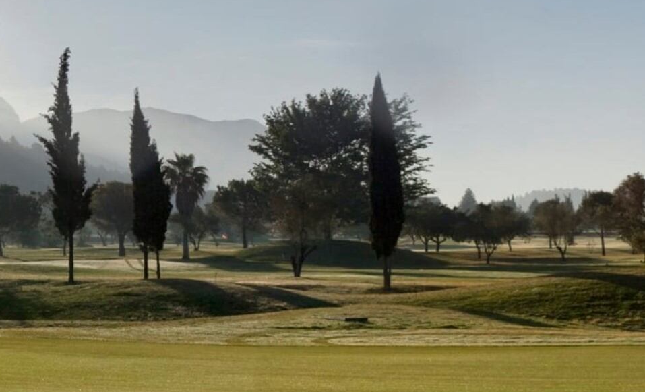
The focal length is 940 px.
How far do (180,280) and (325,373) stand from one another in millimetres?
46688

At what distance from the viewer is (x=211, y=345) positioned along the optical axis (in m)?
38.6

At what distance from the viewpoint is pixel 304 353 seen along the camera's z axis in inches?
1372

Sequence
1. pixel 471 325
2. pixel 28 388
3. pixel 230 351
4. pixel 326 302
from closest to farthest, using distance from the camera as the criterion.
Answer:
pixel 28 388 < pixel 230 351 < pixel 471 325 < pixel 326 302

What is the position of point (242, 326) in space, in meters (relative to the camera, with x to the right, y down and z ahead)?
(-4.14, 6.84, 48.91)

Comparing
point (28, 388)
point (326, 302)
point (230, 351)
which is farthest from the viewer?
point (326, 302)

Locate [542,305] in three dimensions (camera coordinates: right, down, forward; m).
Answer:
(13.09, 6.69, 58.60)

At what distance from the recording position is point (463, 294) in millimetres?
64180

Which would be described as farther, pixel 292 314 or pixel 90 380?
pixel 292 314

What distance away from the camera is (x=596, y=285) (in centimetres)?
6121

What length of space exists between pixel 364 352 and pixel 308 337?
857 centimetres

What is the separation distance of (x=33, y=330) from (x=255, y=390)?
27.9 m

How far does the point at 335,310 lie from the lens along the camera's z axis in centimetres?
5714

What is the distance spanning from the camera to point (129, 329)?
47387 millimetres

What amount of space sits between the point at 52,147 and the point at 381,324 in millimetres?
37937

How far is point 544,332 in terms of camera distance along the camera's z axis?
46.9 m

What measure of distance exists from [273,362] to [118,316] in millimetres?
31718

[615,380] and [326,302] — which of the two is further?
[326,302]

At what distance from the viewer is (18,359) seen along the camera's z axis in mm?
29020

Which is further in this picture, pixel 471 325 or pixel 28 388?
pixel 471 325

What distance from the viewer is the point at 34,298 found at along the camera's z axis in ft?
211

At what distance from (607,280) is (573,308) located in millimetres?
5762

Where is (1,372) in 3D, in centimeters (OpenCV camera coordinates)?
(-873, 479, 2463)
